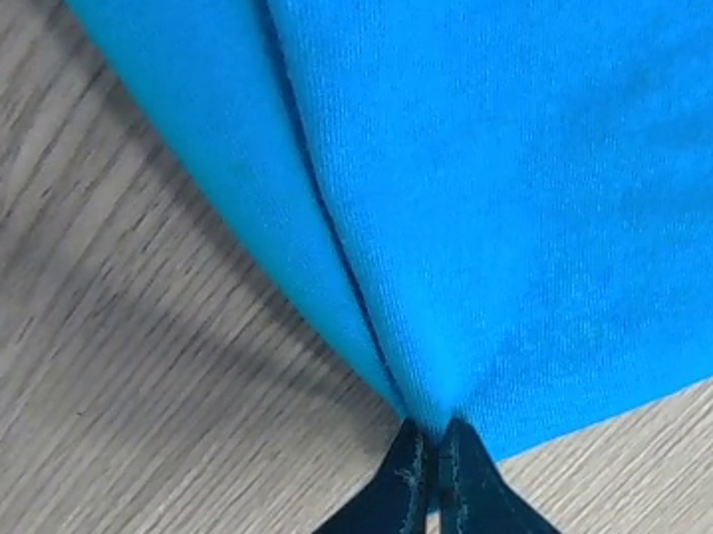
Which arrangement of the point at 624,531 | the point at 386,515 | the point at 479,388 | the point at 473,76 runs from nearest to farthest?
1. the point at 386,515
2. the point at 473,76
3. the point at 479,388
4. the point at 624,531

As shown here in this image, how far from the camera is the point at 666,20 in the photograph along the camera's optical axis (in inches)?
4.59

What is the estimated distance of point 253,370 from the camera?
0.136 m

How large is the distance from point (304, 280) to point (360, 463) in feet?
0.163

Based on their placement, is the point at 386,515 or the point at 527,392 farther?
the point at 527,392

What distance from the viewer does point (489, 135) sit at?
120mm

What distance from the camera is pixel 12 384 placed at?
0.124 m

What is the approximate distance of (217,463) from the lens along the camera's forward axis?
5.67 inches

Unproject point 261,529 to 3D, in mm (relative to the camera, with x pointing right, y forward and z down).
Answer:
(-19, 156, 53)

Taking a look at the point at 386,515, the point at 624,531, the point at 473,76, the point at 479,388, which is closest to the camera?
the point at 386,515

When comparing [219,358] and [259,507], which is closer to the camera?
[219,358]

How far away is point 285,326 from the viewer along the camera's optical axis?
0.133 meters

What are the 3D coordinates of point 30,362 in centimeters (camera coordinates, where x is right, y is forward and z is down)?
(-4.9, 12.3, 1.5)

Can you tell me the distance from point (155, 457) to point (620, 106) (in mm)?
98

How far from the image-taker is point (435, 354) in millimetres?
134

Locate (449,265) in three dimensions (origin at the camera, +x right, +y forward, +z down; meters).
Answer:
(0.016, 0.129, 0.000)

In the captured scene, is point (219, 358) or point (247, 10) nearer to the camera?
point (247, 10)

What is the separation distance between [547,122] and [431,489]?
5.9 centimetres

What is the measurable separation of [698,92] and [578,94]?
21 mm

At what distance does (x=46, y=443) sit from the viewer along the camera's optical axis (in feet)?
0.431

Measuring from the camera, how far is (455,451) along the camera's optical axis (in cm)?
12.1

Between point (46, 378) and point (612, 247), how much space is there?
9.5 cm

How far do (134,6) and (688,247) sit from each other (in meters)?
0.097
